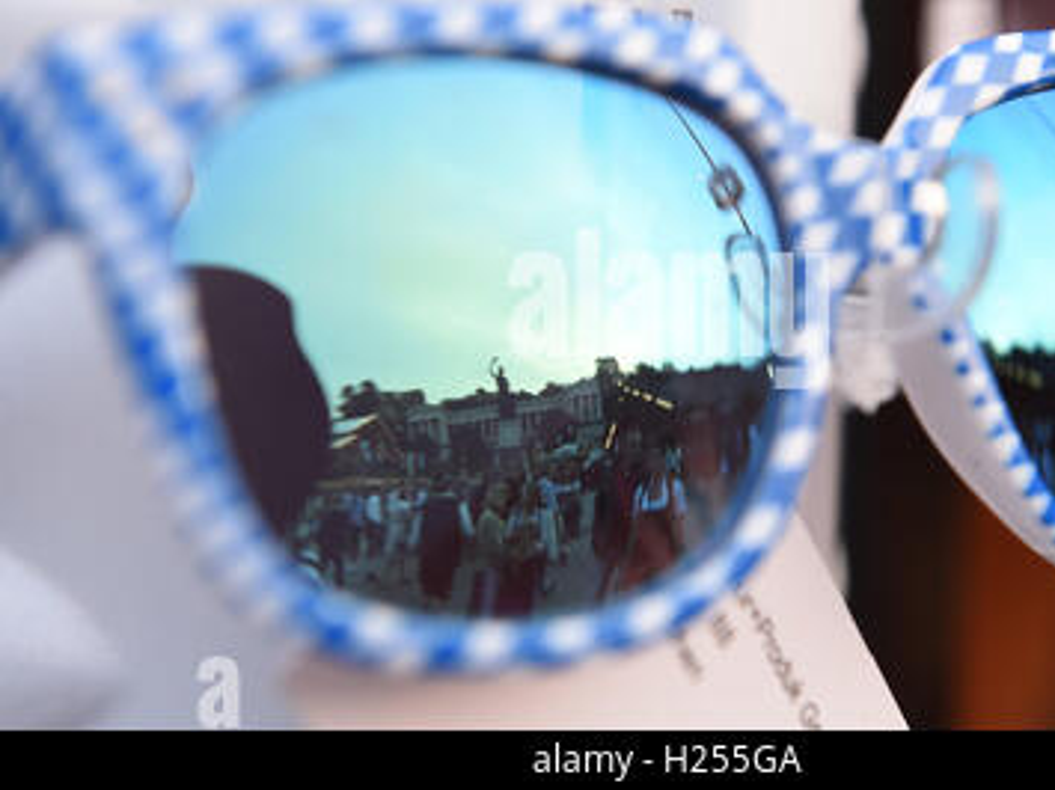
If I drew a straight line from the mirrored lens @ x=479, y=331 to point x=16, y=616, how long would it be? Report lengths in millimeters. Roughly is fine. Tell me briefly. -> The vector from the mirrored lens @ x=479, y=331 to point x=16, y=616 has a length of 48 millimetres.
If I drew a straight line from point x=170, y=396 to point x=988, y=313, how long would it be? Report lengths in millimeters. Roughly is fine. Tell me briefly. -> The vector from point x=170, y=396 to point x=988, y=313 has a length of 79 millimetres.
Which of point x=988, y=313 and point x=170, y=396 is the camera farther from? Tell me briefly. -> Of point x=988, y=313 and point x=170, y=396, the more distant from the viewpoint is point x=988, y=313.
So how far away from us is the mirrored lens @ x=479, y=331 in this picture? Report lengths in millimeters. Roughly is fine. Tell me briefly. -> Relative to the camera, the mirrored lens @ x=479, y=331 sits at a depth of 132 millimetres.
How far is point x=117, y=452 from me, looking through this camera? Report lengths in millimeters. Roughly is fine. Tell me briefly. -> The range from the camera to point x=117, y=452 is 131 millimetres.
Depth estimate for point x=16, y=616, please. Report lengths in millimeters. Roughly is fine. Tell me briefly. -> The depth of point x=16, y=616 is 125 millimetres.
